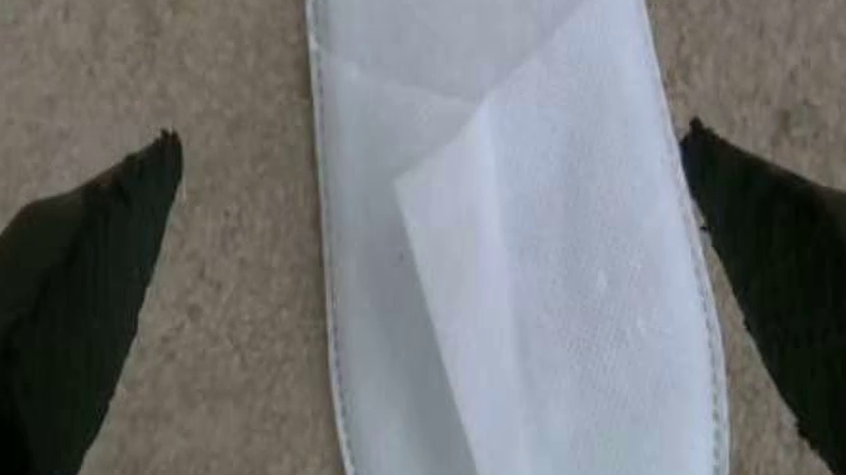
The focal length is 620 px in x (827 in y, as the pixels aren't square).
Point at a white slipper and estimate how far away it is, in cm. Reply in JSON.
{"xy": [526, 356], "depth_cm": 16.6}
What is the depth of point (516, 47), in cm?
16.7
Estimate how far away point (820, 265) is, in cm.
8.9
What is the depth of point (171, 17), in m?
0.19
